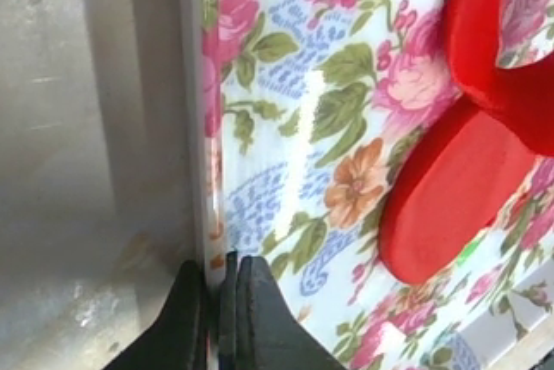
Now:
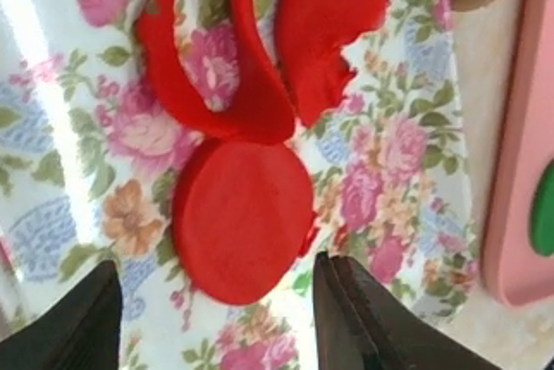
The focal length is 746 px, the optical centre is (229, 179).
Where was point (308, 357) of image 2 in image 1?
[438, 322]
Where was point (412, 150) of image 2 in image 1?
out of view
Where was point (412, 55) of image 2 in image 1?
out of view
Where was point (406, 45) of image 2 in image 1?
out of view
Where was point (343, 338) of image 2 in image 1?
on the gripper
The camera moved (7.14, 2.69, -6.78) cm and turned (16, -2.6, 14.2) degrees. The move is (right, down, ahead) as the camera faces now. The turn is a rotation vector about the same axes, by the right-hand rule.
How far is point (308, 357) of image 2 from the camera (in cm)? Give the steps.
Same point in image 1: (438, 322)
Lens distortion: small
Corrected for the turn = (438, 322) rotated by (-16, 2.6, -14.2) degrees = (555, 489)
Parallax in x = 555 − 308 = 247 px
Pixels from centre = 555 − 229 = 326 px
Depth = (focal length × move right − pixels from centre × move ahead) / parallax = (746 × 7.14 − 326 × (-6.78)) / 247 = (5326.44 − (-2210.28)) / 247 = 7536.72 / 247 = 30.5 cm
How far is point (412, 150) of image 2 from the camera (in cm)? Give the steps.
Same point in image 1: out of view, so can't triangulate
Depth ≈ 33.3 cm
